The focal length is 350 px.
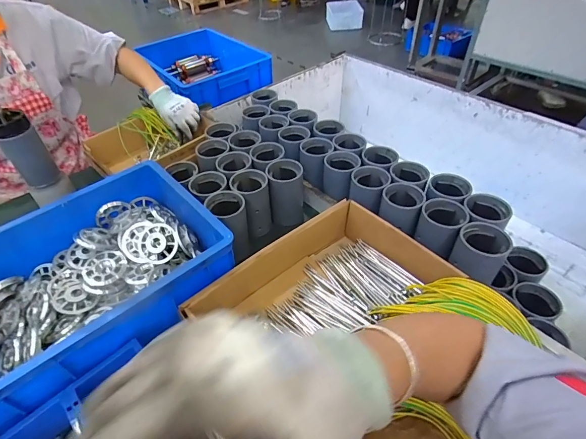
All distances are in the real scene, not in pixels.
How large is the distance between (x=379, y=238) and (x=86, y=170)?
0.868 m

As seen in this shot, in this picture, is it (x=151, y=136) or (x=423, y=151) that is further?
(x=423, y=151)

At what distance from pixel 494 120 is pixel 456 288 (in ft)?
2.231

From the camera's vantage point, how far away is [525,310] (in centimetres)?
62.8

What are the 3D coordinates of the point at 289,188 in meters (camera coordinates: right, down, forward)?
(-0.008, -0.061, 0.702)

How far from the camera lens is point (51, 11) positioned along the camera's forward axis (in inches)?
32.74

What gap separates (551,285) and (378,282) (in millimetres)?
588

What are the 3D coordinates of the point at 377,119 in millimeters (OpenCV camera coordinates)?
(304, -363, 1305)

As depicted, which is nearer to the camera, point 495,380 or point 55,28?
point 495,380

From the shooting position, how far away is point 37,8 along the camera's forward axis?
82.1 cm

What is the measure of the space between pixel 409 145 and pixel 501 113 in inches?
12.28

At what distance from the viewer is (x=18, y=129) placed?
27.03 inches

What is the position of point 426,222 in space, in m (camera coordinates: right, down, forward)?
(0.228, 0.005, 0.625)

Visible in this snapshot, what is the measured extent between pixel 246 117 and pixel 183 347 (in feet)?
2.564

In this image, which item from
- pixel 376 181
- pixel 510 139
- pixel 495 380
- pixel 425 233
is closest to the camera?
pixel 495 380

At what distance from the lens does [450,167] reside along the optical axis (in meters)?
1.175

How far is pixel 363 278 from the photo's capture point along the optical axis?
629 mm

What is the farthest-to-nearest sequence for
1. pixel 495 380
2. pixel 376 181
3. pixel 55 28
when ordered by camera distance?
pixel 55 28, pixel 376 181, pixel 495 380

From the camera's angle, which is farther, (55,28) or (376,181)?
(55,28)

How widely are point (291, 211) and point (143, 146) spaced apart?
47.3 centimetres

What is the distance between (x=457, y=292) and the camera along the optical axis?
1.734 ft

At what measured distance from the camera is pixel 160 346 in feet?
0.586

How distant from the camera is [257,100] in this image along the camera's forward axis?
38.02 inches
